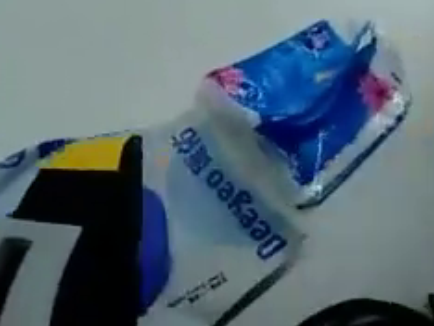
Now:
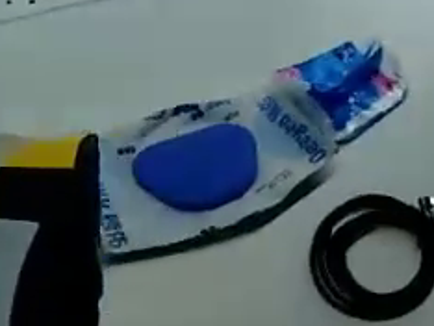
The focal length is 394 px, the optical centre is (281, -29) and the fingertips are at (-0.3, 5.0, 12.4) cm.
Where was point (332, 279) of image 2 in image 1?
out of view
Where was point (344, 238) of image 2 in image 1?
out of view
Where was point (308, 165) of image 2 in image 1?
[256, 263]
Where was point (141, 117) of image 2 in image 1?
out of view
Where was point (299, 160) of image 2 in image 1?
[240, 251]
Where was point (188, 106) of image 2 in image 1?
[60, 143]
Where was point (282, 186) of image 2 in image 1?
[212, 301]
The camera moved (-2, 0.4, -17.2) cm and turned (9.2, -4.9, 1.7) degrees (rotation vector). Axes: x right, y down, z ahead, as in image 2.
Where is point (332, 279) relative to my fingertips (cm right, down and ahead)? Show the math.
In image 1: out of view, so can't triangulate
Depth ≈ 21.7 cm
Right of the camera ≈ 3.7 cm
Down from the camera ≈ 22.3 cm
From the fingertips = (right, down, depth) − fingertips = (3.7, 22.3, 21.7) − (-0.3, 5.0, 12.4) = (4.0, 17.3, 9.3) cm
Between the fingers? no
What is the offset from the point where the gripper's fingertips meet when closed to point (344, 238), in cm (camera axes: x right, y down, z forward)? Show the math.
In image 1: out of view, so can't triangulate
Depth ≈ 25.3 cm
Right of the camera ≈ 4.9 cm
Down from the camera ≈ 20.9 cm
From the fingertips = (right, down, depth) − fingertips = (4.9, 20.9, 25.3) − (-0.3, 5.0, 12.4) = (5.2, 15.9, 12.9) cm
Between the fingers? no
